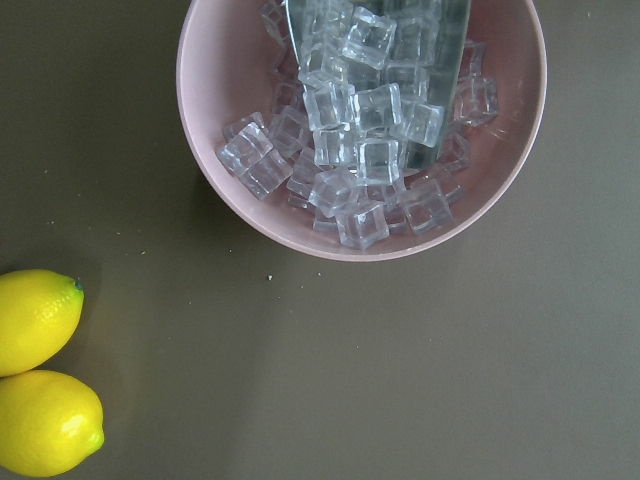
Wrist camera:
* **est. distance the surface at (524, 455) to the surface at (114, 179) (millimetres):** 374
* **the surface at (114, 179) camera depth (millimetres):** 355
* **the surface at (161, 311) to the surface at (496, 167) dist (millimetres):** 259
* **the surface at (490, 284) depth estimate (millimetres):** 345
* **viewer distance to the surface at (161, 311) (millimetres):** 355
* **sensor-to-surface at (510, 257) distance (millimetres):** 344
